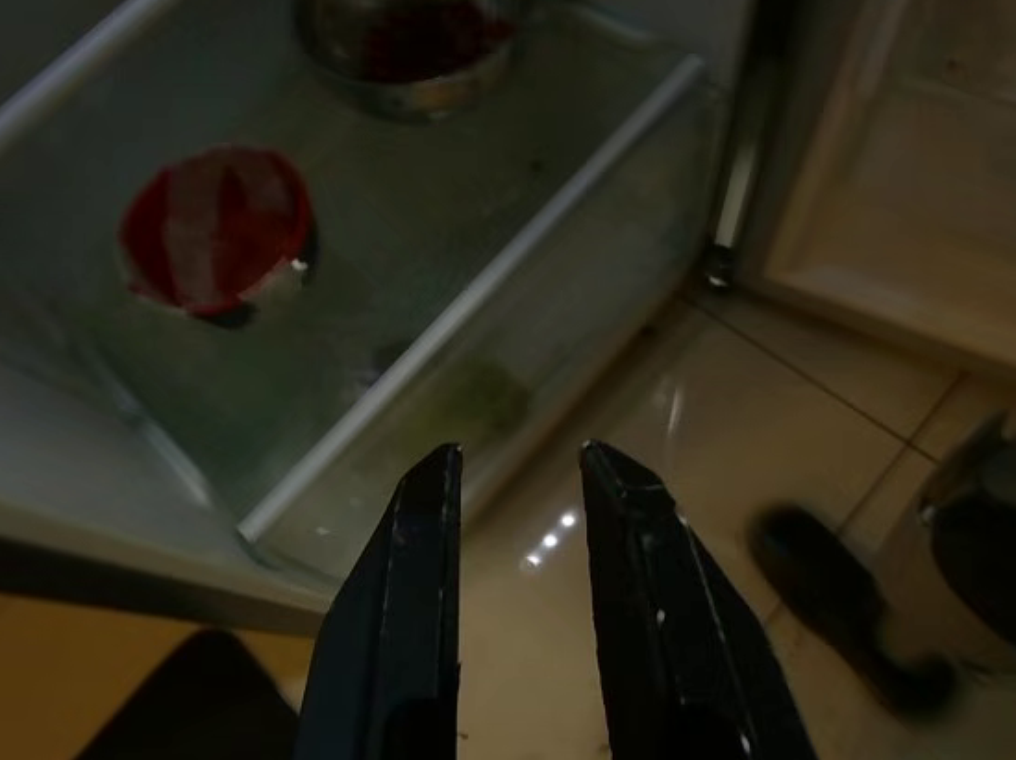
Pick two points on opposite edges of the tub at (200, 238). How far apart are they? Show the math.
Physical span ~ 12.0 cm
Endpoints: (123, 255), (313, 215)
Span in the image = sqrt((313 - 123)**2 + (255 - 215)**2) = 194 px
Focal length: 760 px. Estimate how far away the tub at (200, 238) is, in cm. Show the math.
Distance = focal length * physical span / span in the image = 760 * 12.0 / 194 = 47.0 cm
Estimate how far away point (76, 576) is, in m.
0.280
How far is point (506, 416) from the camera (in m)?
0.642
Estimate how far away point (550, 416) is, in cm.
72.9
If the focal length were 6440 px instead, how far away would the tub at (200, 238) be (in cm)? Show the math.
Distance = focal length * physical span / span in the image = 6440 * 12.0 / 194 = 398.4 cm
